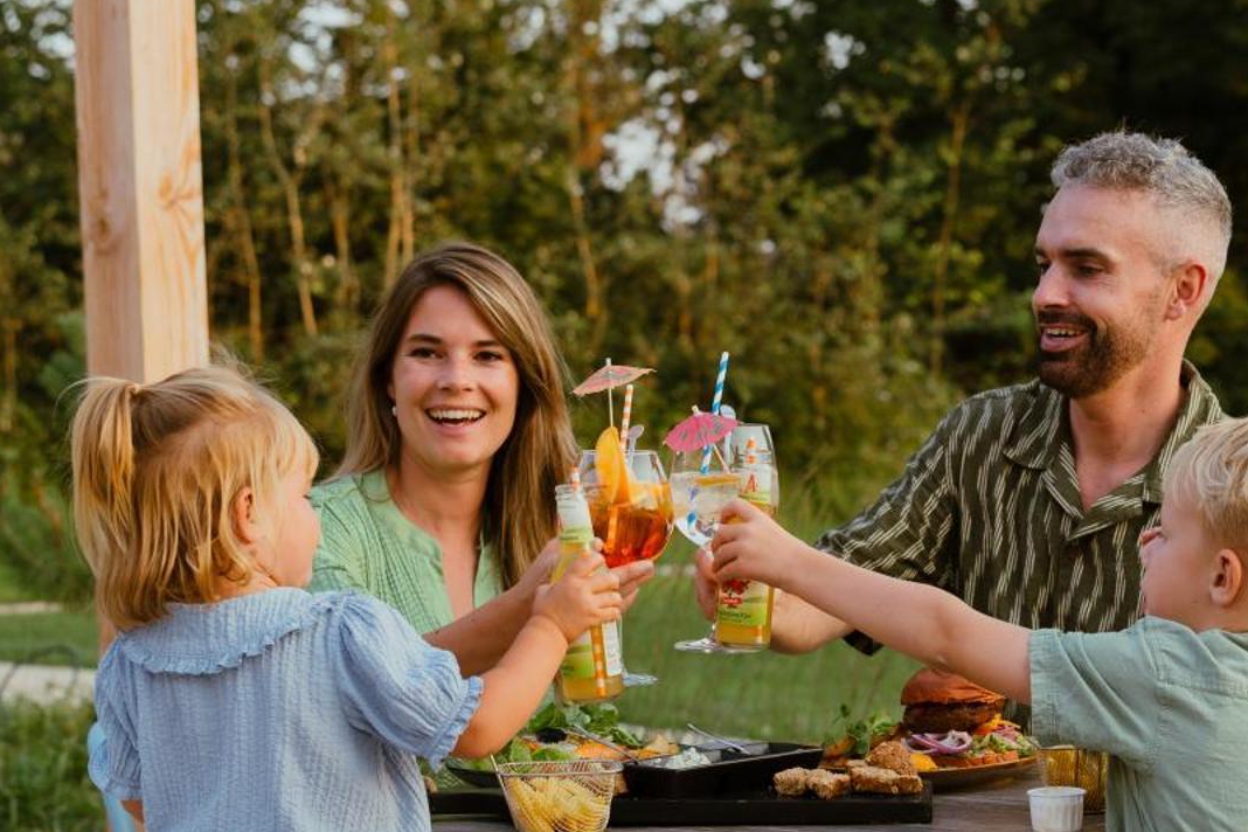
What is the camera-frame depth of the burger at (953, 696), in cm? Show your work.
Edges: (900, 699), (1006, 703)
Real span across the line of sight ≈ 12.4 cm
Apparent span = √((1006 − 900)² + (703 − 699)²) = 106 px
Focal length ≈ 2510 px
Depth = focal length × real span / apparent span = 2510 × 12.4 / 106 = 293.6 cm
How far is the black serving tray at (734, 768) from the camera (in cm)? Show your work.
Edges: (625, 787), (821, 759)
Real span across the line of sight ≈ 21.3 cm
Apparent span = √((821 − 625)² + (787 − 759)²) = 198 px
Depth = focal length × real span / apparent span = 2510 × 21.3 / 198 = 270.0 cm
